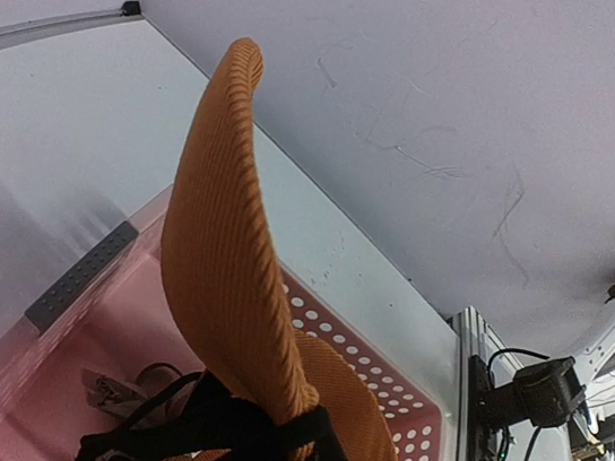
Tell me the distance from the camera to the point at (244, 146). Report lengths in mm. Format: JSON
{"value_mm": 77}
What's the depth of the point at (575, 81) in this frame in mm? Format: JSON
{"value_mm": 399}
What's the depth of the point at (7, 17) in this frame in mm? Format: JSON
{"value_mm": 289}
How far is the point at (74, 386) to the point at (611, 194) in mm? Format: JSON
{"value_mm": 673}
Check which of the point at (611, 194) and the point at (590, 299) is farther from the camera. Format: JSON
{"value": "point at (590, 299)"}
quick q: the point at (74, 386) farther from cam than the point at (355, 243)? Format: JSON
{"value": false}
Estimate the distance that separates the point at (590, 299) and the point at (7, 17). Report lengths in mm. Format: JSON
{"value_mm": 949}
